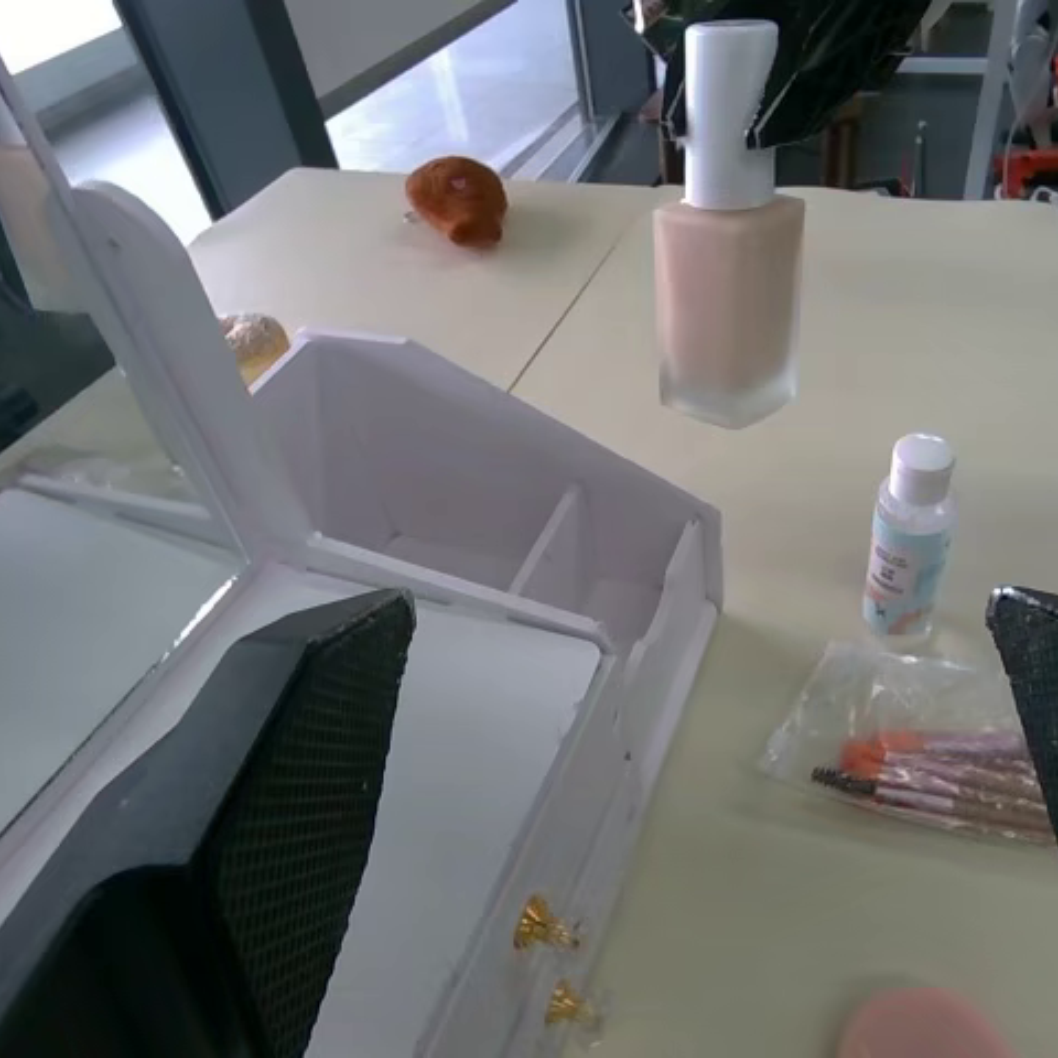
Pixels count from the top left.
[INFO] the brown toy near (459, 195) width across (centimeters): 8
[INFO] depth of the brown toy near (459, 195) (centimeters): 69
